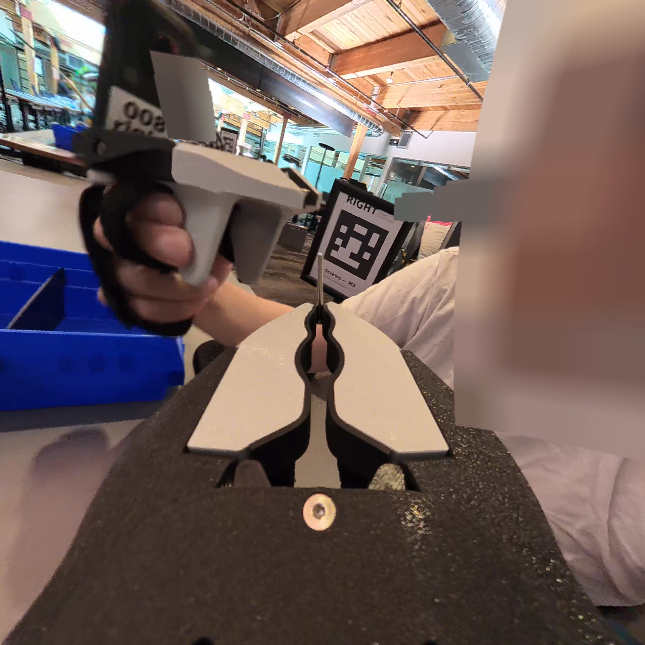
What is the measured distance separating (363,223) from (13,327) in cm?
69.6

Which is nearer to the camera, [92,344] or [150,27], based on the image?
[150,27]

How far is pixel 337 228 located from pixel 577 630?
2.655 ft

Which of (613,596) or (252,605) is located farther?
(613,596)

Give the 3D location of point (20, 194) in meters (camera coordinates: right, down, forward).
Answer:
(-0.989, -0.420, 0.887)

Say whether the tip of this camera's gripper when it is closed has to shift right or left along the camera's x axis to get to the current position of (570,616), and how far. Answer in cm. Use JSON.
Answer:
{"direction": "right", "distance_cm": 3.9}

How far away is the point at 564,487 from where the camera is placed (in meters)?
0.26

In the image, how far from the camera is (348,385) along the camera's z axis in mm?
82

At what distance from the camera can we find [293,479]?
0.973ft

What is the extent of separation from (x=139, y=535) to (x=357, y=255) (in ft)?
2.57

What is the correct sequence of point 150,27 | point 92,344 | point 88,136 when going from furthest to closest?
point 92,344
point 150,27
point 88,136

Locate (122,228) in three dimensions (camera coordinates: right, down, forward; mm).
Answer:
(-89, -42, 120)

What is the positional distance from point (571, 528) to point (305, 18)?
6.01m

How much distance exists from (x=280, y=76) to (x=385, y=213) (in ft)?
19.92

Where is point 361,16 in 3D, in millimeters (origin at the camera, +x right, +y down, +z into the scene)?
(575, -4458, 3944)

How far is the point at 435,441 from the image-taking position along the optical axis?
0.217 ft

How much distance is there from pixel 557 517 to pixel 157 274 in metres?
0.40

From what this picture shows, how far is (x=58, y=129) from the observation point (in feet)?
4.57

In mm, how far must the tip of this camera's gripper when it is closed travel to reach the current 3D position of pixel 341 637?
119

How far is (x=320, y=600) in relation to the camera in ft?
0.13

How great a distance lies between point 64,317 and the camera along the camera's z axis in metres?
0.40

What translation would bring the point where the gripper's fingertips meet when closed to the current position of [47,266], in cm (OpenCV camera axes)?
(-37.5, -6.9, 22.5)

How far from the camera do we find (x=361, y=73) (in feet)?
15.55

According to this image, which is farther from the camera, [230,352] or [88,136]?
[88,136]

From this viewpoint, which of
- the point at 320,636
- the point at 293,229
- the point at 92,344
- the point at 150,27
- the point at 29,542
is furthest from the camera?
the point at 293,229

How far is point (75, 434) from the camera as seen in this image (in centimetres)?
26.7

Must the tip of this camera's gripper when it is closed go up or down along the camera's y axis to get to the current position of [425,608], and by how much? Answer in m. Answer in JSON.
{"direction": "down", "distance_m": 0.049}
